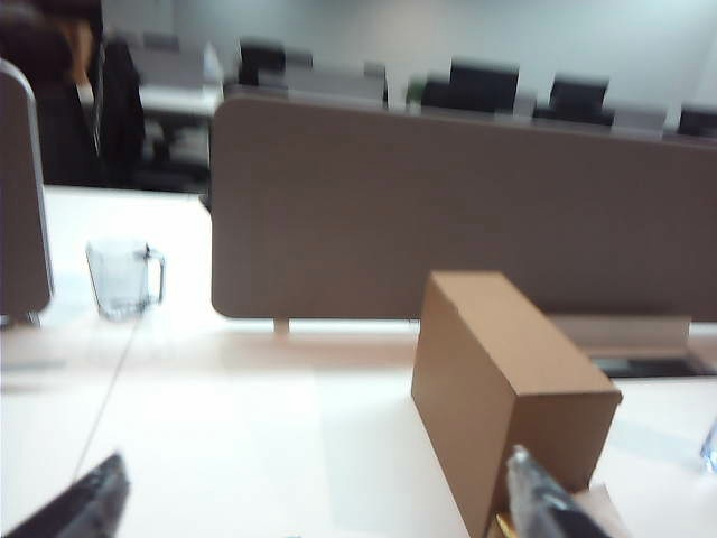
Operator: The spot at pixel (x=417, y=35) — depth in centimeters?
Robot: 488.5 centimeters
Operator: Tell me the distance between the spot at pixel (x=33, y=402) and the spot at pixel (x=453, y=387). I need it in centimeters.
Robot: 46.1 centimeters
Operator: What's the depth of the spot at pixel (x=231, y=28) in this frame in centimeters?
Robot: 505.4 centimeters
